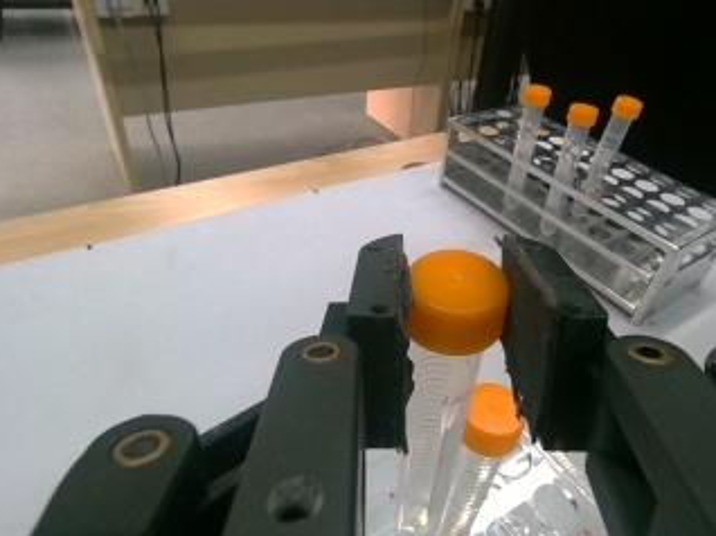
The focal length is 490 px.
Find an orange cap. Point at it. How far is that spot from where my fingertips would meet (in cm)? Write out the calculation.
Where the fingertips would meet: at (446, 278), depth ~ 11.2 cm
Orange cap: at (494, 424), depth ~ 14.7 cm
Ahead = object depth - fingertip depth = 14.7 - 11.2 = 3.5 cm
Right of the fingertips ~ 1.8 cm
Down from the fingertips ~ 4.5 cm
Distance = sqrt(ahead**2 + right**2 + down**2) = sqrt(3.5**2 + 1.8**2 + 4.5**2) = 6.0 cm
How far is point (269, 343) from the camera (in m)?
0.325
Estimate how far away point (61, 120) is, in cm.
215.0
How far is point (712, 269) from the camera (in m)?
0.441
